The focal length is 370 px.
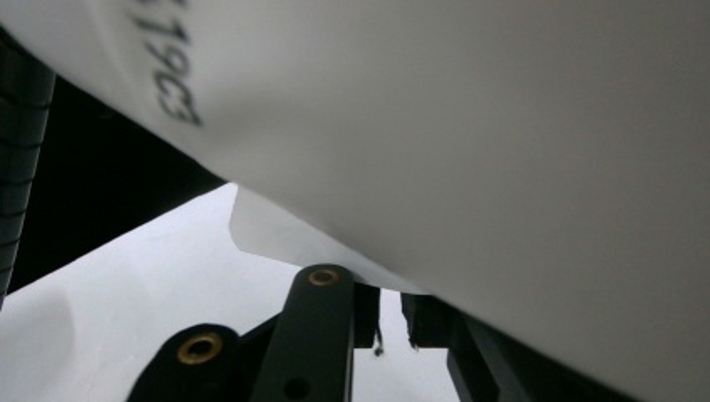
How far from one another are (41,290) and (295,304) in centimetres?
34.2

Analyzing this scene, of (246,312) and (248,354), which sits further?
(246,312)

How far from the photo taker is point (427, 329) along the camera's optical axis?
0.264 feet

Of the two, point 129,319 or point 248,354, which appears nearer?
point 248,354

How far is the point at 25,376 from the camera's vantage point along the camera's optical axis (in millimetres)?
230

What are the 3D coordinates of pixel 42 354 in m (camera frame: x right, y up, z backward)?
(-0.208, -0.103, -0.242)

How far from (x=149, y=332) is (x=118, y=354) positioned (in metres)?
0.021

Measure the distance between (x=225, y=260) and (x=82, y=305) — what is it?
0.110 m

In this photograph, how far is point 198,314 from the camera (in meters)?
0.242

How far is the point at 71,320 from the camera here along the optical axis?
0.261 meters

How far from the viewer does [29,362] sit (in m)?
0.239

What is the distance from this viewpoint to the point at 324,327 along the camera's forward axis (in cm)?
6.1

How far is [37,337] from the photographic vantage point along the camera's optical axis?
0.255 metres

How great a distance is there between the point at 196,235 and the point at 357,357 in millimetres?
190

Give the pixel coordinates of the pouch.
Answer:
[277,240]

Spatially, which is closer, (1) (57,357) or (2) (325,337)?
(2) (325,337)

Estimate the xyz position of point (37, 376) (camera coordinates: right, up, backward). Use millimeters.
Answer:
(-199, -111, -228)

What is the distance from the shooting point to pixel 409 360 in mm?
187
